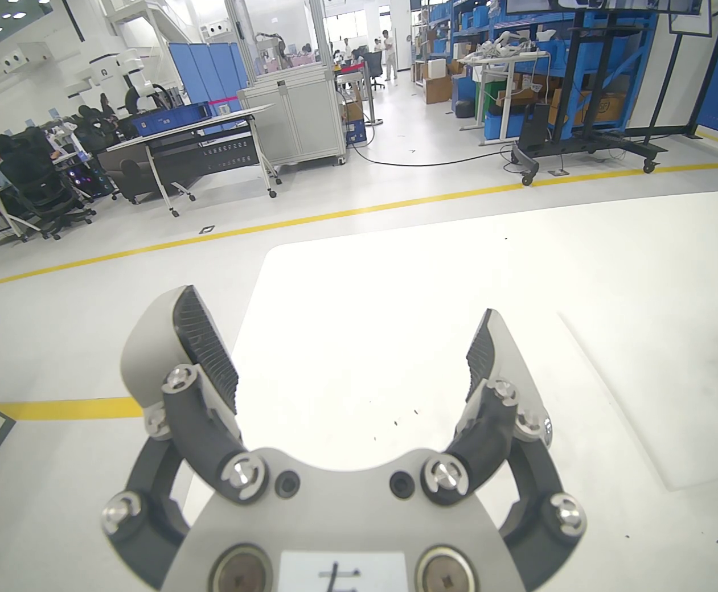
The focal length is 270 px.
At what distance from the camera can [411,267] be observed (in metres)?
0.427

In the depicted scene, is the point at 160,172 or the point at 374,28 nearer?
the point at 160,172

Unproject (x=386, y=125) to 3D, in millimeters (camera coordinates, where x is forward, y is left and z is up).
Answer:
(3591, -365, 2272)

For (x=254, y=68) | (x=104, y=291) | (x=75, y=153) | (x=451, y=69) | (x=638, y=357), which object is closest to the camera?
(x=638, y=357)

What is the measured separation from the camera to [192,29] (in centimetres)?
526.0

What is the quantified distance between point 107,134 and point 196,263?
2474 mm

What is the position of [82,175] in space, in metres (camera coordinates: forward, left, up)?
(3.395, 3.854, 1.689)

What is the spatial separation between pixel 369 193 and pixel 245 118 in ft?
4.243

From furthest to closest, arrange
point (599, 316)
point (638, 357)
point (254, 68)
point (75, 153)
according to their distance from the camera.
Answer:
1. point (75, 153)
2. point (254, 68)
3. point (599, 316)
4. point (638, 357)

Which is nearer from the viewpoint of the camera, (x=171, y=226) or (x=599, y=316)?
(x=599, y=316)

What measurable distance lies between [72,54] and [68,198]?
379.4 centimetres

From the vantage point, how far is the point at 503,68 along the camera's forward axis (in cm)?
241.2

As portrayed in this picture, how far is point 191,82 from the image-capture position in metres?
4.982

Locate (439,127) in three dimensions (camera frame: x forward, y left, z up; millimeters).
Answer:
(3184, -947, 1983)

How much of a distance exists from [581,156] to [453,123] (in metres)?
1.547

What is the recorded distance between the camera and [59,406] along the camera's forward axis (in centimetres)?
115.2

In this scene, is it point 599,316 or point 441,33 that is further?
point 441,33

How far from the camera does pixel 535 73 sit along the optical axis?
6.981 ft

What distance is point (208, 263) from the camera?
1873 mm

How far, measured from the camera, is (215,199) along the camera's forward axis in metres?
2.707

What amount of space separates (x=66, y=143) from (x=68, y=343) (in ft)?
12.217

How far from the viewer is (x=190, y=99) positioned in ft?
16.425

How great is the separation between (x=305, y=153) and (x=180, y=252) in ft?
5.303
